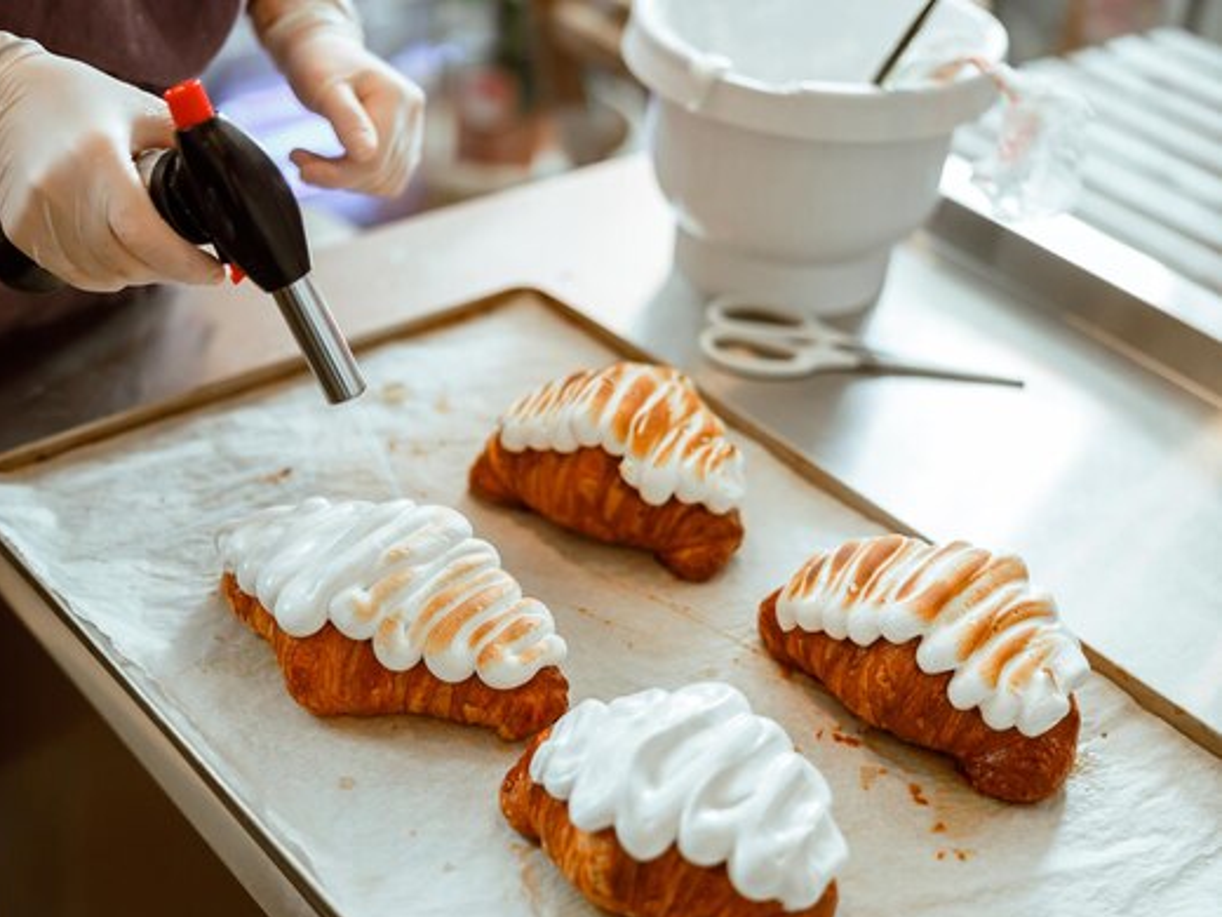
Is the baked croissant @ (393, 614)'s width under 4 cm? Nope
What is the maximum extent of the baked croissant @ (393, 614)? Approximately 15.8 cm
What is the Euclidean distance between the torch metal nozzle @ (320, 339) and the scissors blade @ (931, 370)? Approximately 37.7 cm
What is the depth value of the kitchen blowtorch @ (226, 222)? Approximately 99.2 cm
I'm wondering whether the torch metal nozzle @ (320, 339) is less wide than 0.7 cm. Nope
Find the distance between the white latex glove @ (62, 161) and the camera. Approximately 102.1 cm
